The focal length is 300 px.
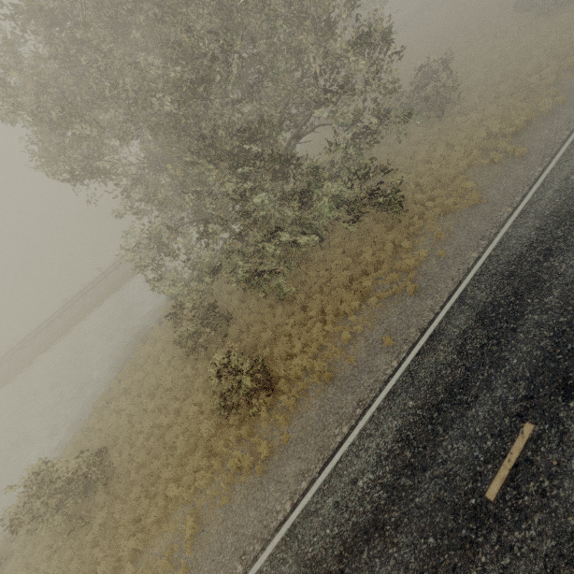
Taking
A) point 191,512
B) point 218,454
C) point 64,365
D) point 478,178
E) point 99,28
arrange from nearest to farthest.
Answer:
point 99,28
point 191,512
point 218,454
point 478,178
point 64,365

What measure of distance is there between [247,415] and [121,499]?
6679mm

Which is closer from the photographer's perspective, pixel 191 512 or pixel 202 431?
pixel 191 512

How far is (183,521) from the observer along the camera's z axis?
10746 mm

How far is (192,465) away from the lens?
1196 cm

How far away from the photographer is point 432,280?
12.7 meters

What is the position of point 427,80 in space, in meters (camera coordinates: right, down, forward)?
(9.76, -14.29, 20.97)

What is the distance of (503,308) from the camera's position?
407 inches

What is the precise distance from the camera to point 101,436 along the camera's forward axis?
16.1 metres

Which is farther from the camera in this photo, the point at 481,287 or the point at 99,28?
the point at 481,287

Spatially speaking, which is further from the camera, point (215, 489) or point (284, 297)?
point (284, 297)

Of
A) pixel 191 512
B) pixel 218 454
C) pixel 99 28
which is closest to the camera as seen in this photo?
pixel 99 28

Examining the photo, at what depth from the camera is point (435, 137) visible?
66.4 ft

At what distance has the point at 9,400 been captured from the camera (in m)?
24.9

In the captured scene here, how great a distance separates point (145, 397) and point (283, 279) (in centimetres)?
1010

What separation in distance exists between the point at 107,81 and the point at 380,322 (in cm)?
1268

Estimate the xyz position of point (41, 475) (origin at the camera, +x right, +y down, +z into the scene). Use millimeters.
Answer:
(-9900, 7606, 11911)

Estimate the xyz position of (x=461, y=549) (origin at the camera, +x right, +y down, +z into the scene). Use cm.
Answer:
(406, 612, 697)
